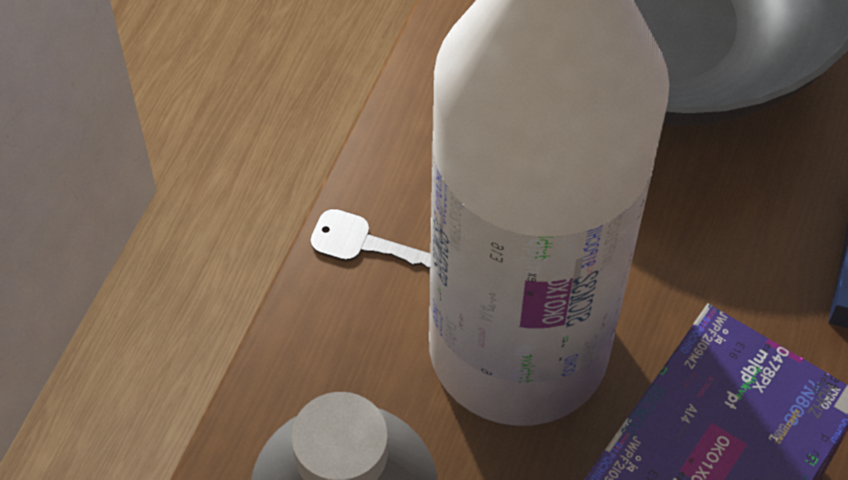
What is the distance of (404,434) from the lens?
55.6cm

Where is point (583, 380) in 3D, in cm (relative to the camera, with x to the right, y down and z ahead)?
(6.3, 5.6, 65.7)

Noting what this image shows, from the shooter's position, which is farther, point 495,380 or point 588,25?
point 495,380

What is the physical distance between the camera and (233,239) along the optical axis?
5.066 ft

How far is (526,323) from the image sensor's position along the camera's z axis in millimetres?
600

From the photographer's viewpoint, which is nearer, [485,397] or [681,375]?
[681,375]

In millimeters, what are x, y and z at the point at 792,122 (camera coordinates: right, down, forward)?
(168, -54, 754)

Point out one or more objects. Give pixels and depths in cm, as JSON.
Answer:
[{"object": "key", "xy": [357, 240], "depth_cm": 71.7}]

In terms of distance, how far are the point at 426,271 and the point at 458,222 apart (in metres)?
0.149

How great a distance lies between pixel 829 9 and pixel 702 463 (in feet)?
0.849

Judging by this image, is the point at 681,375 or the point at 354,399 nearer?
the point at 354,399

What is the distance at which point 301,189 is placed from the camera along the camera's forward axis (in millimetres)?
1573

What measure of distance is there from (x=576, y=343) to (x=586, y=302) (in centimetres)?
3.1

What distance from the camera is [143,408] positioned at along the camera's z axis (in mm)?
1455

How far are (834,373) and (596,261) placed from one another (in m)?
0.169

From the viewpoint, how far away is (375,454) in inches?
20.28

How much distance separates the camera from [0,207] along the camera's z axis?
1.262 m

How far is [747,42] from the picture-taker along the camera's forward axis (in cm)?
77.1
